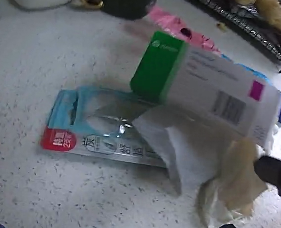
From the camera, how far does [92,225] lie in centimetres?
16.2

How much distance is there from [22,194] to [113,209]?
0.230 ft

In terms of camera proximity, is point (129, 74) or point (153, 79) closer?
point (153, 79)

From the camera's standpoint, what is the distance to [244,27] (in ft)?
1.201

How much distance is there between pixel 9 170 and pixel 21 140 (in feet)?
0.089

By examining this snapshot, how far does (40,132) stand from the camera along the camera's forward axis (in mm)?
188

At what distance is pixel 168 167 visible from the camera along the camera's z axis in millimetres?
195

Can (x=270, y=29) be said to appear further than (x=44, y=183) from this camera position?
Yes

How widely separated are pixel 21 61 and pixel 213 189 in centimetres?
21.9

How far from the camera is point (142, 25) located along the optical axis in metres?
0.308

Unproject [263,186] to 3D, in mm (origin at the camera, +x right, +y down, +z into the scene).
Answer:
(111, 59, 191)

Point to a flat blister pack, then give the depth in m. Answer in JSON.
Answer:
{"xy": [90, 133], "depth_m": 0.196}

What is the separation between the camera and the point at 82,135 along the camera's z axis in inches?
7.61

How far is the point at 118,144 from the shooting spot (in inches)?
7.87

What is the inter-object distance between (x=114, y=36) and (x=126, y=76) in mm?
62

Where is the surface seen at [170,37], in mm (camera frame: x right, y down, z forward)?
(27, -67, 205)

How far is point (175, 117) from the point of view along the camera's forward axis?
0.205m

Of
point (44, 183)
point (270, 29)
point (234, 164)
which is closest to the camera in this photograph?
point (44, 183)
